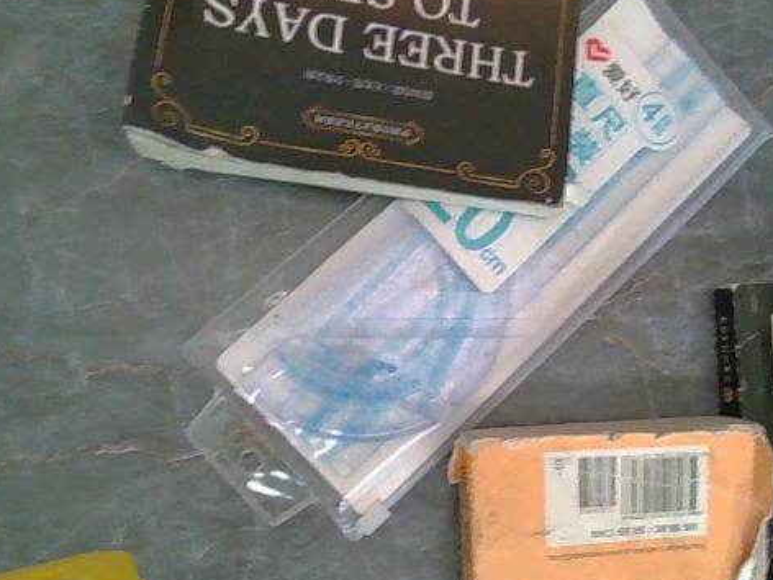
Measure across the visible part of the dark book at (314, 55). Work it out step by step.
Real size ≈ 14.5 cm
Endpoints: (137, 42), (572, 76)
Size in pixels = √((572 − 137)² + (76 − 42)²) = 436 px
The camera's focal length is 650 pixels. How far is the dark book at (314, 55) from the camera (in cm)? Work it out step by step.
Depth = focal length × real size ÷ size in pixels = 650 × 14.5 ÷ 436 = 21.6 cm
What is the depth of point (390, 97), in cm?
21.8
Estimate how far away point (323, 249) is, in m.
0.227
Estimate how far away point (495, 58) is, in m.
0.227
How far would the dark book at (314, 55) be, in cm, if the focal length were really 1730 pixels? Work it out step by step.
Depth = focal length × real size ÷ size in pixels = 1730 × 14.5 ÷ 436 = 57.5 cm
